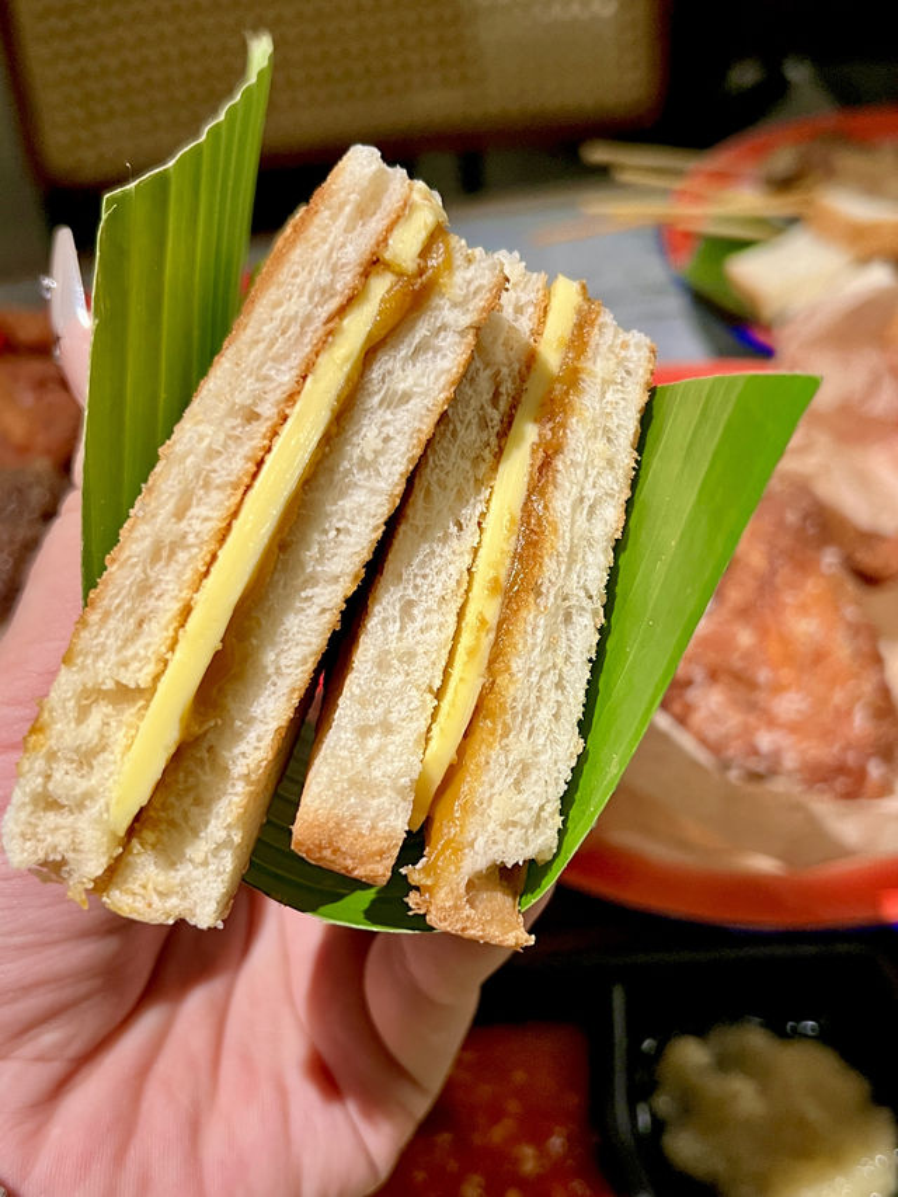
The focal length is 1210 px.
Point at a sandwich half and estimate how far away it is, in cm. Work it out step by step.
Pixel: (484, 620)
Edge pixels: (411, 901), (574, 284)
Apparent size = sqrt((574 - 411)^2 + (901 - 284)^2) = 638 px
Real size ≈ 8.9 cm
Depth = focal length * real size / apparent size = 1210 * 8.9 / 638 = 16.9 cm
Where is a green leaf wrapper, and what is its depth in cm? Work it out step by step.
Pixel: (188, 330)
Edge pixels: (97, 246), (672, 667)
Apparent size = sqrt((672 - 97)^2 + (667 - 246)^2) = 713 px
Real size ≈ 9.8 cm
Depth = focal length * real size / apparent size = 1210 * 9.8 / 713 = 16.6 cm
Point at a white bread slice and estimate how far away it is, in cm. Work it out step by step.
Pixel: (299, 613)
Edge pixels: (148, 917), (473, 254)
Apparent size = sqrt((473 - 148)^2 + (917 - 254)^2) = 738 px
Real size ≈ 9.9 cm
Depth = focal length * real size / apparent size = 1210 * 9.9 / 738 = 16.2 cm
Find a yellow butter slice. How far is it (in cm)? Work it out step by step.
Pixel: (267, 512)
Edge pixels: (110, 821), (424, 192)
Apparent size = sqrt((424 - 110)^2 + (821 - 192)^2) = 703 px
Real size ≈ 9.0 cm
Depth = focal length * real size / apparent size = 1210 * 9.0 / 703 = 15.5 cm
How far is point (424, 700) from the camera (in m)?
0.167
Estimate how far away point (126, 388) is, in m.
0.164
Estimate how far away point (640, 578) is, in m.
0.175
